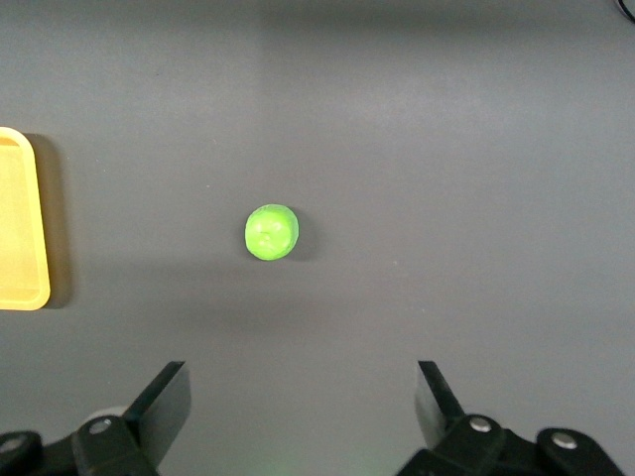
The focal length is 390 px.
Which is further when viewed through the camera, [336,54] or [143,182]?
[143,182]

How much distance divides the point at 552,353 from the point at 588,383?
3.17 inches

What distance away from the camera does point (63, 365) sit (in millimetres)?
619

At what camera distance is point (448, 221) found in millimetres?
550

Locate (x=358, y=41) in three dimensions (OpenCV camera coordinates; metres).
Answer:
(0.051, -0.262, 0.504)

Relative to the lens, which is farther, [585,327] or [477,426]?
[585,327]

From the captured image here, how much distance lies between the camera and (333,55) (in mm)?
508

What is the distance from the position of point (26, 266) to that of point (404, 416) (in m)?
0.638

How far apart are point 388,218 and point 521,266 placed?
0.209 meters

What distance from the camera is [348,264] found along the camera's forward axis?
0.568m

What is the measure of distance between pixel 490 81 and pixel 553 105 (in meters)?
0.091

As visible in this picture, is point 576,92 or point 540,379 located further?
point 540,379

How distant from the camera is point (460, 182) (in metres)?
0.538

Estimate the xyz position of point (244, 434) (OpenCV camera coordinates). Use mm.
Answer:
(-125, 325, 634)

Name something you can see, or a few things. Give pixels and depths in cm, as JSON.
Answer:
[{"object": "apple", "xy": [270, 233], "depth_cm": 49.1}]

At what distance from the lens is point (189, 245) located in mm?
570

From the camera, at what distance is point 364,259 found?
1.855 ft

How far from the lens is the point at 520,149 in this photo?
20.69 inches
